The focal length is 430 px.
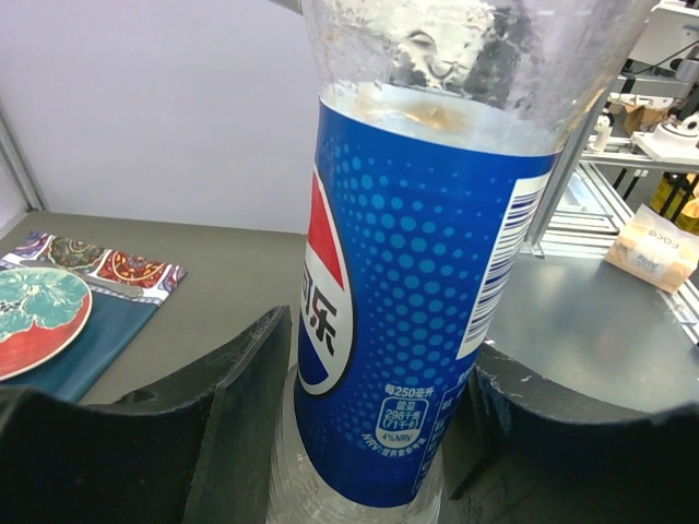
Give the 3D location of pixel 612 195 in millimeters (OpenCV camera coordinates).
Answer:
(654, -170, 1076)

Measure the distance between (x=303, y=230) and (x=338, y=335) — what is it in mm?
807

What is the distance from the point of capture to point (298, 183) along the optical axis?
0.815 metres

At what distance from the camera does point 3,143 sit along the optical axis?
0.767 metres

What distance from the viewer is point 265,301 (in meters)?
0.701

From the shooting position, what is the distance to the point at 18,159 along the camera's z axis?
31.22 inches

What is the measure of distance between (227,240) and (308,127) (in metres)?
0.262

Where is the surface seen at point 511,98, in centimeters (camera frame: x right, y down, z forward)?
(2.3, -2.4, 6.2)

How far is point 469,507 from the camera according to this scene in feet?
0.310

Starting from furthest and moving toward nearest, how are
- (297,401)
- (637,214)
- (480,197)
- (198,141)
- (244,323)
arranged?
(637,214), (198,141), (244,323), (297,401), (480,197)

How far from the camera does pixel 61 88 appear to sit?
71.6cm

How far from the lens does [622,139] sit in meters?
1.299

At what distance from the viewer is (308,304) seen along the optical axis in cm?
9.6

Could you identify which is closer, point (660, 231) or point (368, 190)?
point (368, 190)

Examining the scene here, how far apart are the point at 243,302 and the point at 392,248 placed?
0.652 meters

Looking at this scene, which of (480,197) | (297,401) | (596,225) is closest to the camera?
(480,197)

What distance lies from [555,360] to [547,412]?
2.170 feet

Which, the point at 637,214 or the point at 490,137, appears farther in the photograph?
the point at 637,214

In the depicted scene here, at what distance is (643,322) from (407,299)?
2.718ft

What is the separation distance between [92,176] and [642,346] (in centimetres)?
103.7

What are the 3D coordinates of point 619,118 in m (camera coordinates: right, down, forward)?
(0.809, -0.441, 1.290)

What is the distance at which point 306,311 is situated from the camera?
0.097 metres

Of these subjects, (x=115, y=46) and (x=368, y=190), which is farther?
(x=115, y=46)
